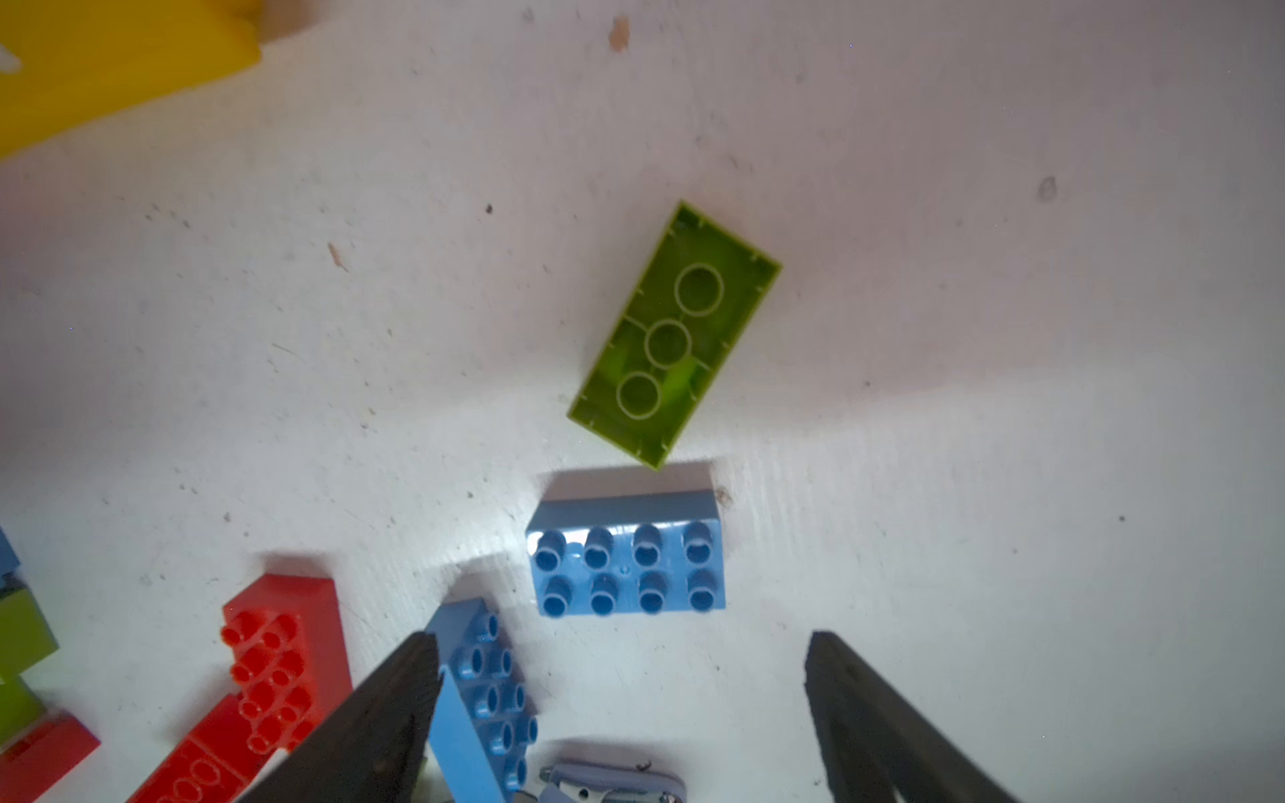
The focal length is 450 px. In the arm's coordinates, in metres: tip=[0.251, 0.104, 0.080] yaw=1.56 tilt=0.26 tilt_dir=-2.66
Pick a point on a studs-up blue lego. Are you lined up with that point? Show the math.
Studs-up blue lego: at (626, 562)
Going straight down, the gripper lands at: (635, 521)
Error right in the picture: about -0.003 m
Error up in the picture: about -0.014 m
Picture right, in the arm's axes = (cos(yaw), sin(yaw)) = (cos(1.56), sin(1.56)) = (0.011, 1.000)
Picture up, in the arm's axes = (-sin(yaw), cos(yaw)) = (-1.000, 0.011)
Move = error right * picture right + error up * picture up = -0.003 * (0.011, 1.000) + (-0.014) * (-1.000, 0.011) = (0.014, -0.003) m
Goal = tip + move = (0.251, 0.104) + (0.014, -0.003) = (0.265, 0.101) m
Length of the move = sqrt(0.014^2 + (-0.003)^2) = 0.014 m
Lined up (within 0.02 m)? 0.014 < 0.02, so yes
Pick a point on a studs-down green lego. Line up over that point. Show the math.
Studs-down green lego: at (670, 332)
Going straight down, the gripper lands at: (635, 521)
Error right in the picture: about 0.010 m
Error up in the picture: about 0.058 m
Picture right, in the arm's axes = (cos(yaw), sin(yaw)) = (cos(1.56), sin(1.56)) = (0.011, 1.000)
Picture up, in the arm's axes = (-sin(yaw), cos(yaw)) = (-1.000, 0.011)
Move = error right * picture right + error up * picture up = 0.010 * (0.011, 1.000) + 0.058 * (-1.000, 0.011) = (-0.058, 0.011) m
Goal = tip + move = (0.251, 0.104) + (-0.058, 0.011) = (0.193, 0.115) m
Length of the move = sqrt((-0.058)^2 + 0.011^2) = 0.059 m
Lined up to begin with (within 0.02 m)? 0.059 >= 0.02, so no
